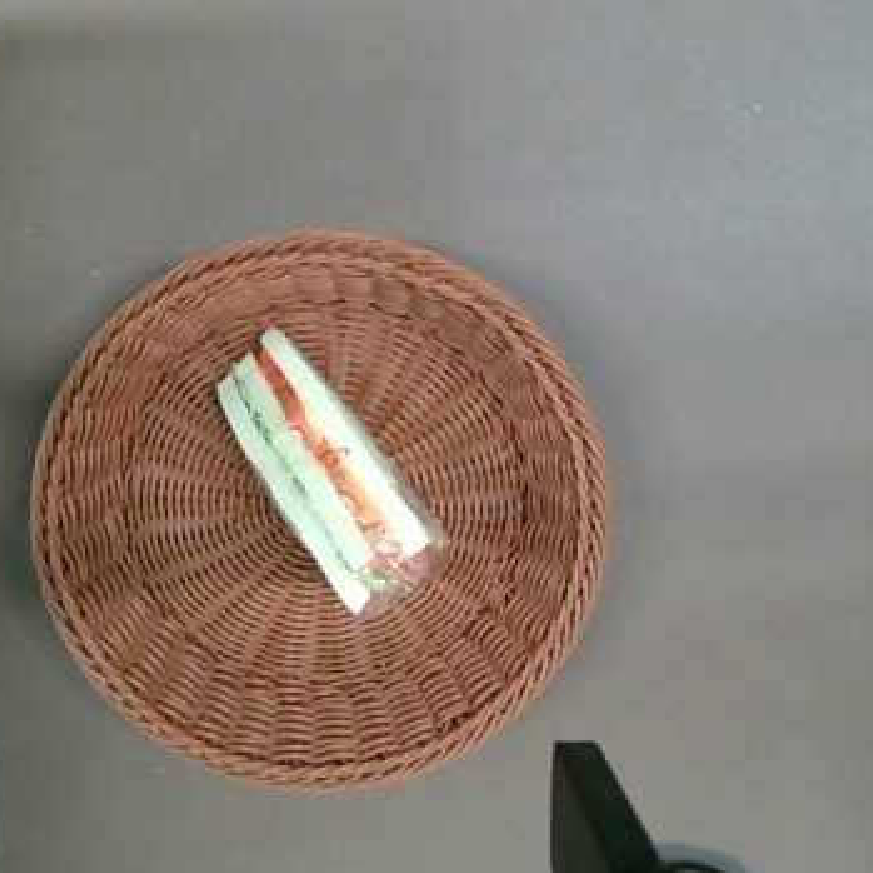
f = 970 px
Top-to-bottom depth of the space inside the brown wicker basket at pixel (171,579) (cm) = 4.3
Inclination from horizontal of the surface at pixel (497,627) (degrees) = 49
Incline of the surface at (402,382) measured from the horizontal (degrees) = 5
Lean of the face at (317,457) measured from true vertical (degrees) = 48
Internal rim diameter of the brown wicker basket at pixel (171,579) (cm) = 27.3
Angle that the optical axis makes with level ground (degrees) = 78
